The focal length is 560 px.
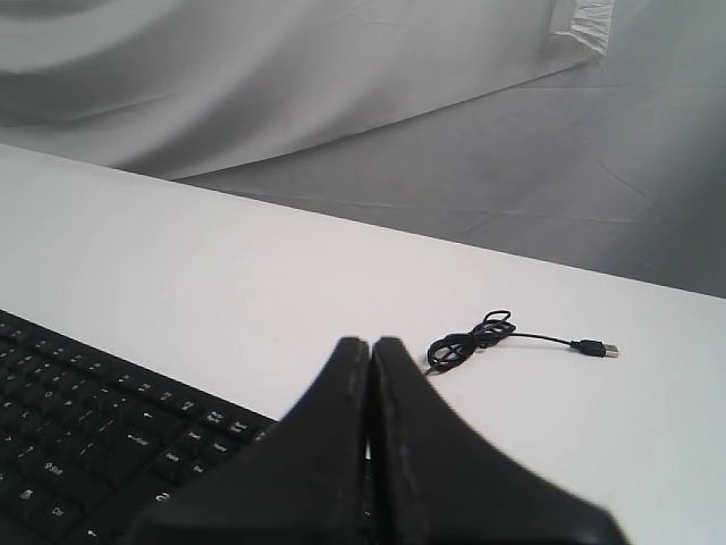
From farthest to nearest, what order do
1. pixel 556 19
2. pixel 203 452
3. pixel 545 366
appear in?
pixel 556 19
pixel 545 366
pixel 203 452

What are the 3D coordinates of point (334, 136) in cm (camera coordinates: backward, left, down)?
(-98.9, 5.0, -20.0)

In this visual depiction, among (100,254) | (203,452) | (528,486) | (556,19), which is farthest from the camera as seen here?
(556,19)

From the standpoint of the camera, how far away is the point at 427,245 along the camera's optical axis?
2.097 ft

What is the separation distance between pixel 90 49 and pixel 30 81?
19.5 cm

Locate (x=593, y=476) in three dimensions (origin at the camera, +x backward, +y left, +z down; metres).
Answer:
(-0.352, -0.144, 0.141)

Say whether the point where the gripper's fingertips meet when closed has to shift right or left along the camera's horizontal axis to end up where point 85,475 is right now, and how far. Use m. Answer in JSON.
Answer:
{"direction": "left", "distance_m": 0.157}

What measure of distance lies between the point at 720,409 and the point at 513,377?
0.482ft

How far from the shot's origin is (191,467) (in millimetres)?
331

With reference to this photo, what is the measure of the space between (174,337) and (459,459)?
1.442 feet

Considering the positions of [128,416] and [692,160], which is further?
[692,160]

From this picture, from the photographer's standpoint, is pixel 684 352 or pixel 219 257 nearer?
pixel 684 352

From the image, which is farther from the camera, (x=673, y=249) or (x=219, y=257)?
(x=673, y=249)

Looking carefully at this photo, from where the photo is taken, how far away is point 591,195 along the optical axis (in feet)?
2.86

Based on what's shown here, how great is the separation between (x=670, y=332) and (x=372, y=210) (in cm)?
60.9

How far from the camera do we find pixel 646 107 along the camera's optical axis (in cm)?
80.2

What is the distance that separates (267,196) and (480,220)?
420 mm

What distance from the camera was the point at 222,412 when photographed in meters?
0.37

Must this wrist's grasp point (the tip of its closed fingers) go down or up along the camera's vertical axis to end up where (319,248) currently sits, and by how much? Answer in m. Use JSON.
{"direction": "up", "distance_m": 0.036}

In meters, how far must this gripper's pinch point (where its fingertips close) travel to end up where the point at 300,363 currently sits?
0.33

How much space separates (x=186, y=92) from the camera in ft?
3.43

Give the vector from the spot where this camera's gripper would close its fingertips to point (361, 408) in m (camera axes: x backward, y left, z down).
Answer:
(0.033, 0.002, -0.009)

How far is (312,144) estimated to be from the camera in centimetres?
101.0

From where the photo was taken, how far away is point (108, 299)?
1.713 feet

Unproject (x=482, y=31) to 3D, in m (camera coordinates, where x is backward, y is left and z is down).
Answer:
(-0.838, -0.179, -0.326)

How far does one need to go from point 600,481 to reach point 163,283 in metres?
0.41

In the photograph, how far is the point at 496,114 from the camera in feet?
2.89
